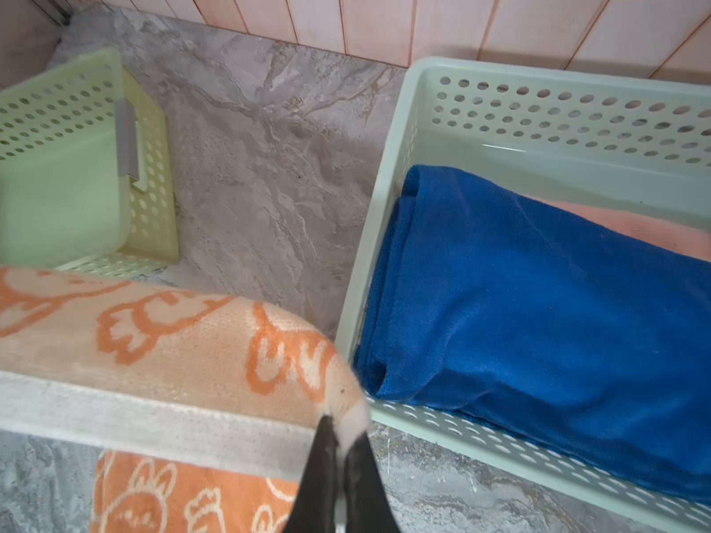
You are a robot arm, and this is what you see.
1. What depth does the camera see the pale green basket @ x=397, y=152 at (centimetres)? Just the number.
22.6
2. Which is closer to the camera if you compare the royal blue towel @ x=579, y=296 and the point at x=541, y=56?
royal blue towel @ x=579, y=296
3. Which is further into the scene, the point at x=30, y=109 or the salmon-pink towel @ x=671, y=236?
point at x=30, y=109
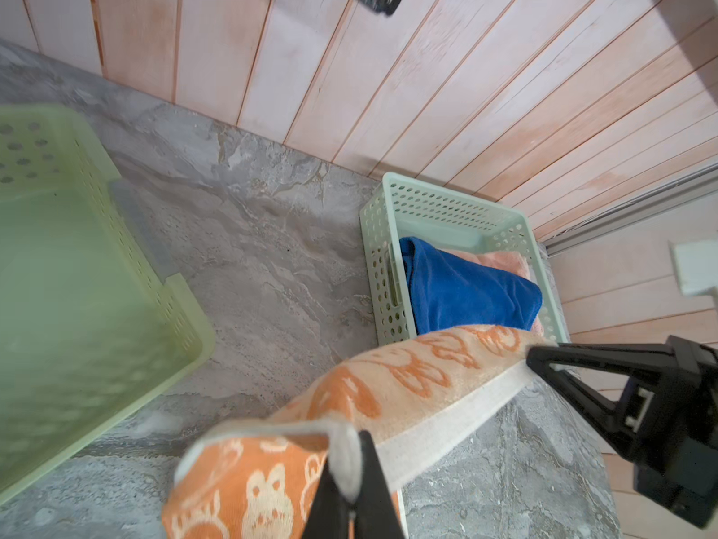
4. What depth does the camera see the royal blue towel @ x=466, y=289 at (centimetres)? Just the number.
44.3
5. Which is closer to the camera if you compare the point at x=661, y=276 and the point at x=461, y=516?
point at x=461, y=516
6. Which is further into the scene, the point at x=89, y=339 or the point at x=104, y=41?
point at x=104, y=41
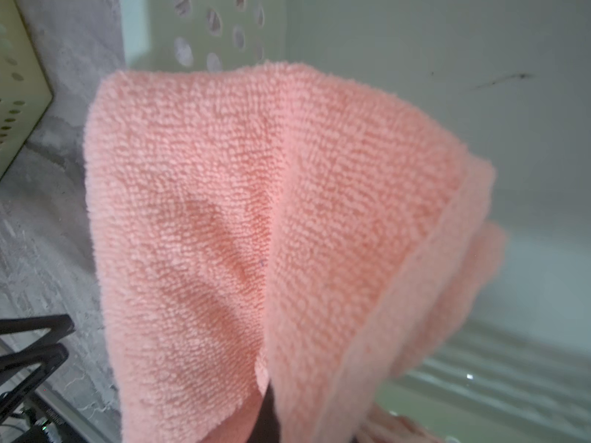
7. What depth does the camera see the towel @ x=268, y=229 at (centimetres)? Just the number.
8.0
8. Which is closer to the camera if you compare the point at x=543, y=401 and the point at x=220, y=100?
point at x=220, y=100
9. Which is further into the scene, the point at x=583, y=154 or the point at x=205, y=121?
point at x=583, y=154
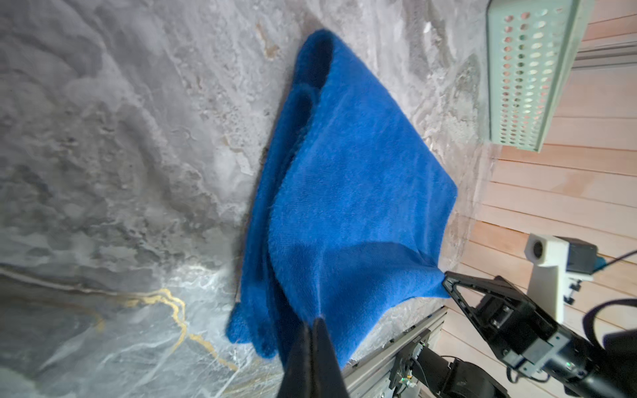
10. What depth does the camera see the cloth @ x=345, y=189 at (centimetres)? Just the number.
15.3
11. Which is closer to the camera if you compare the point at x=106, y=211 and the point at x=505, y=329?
point at x=106, y=211
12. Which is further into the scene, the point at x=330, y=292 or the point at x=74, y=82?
point at x=330, y=292
